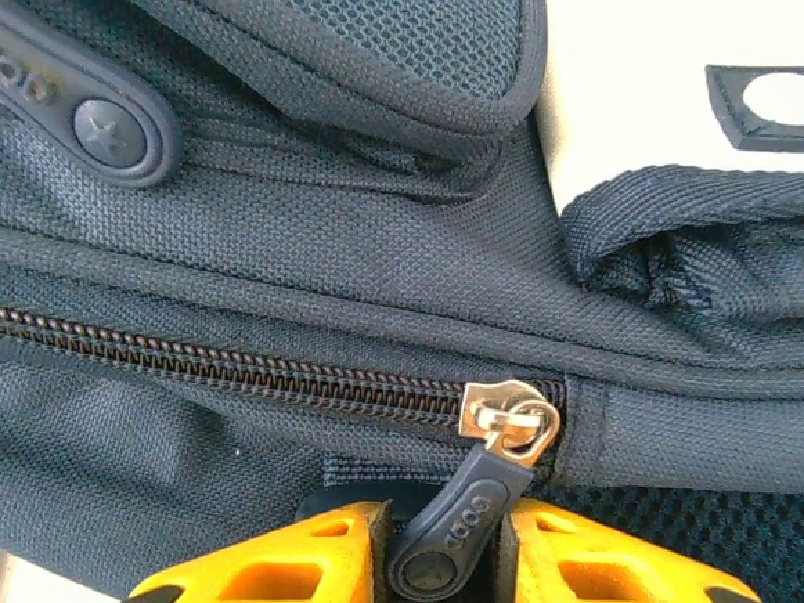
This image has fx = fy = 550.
Q: Which way should the wrist camera pan, right or left, to bring the zipper teeth at pixel [208, 357] to the middle of the image?
A: left
Q: Moving sideways, through which edge could the zipper teeth at pixel [208, 357] leave the frame after the shorter trip: right or left?
A: left
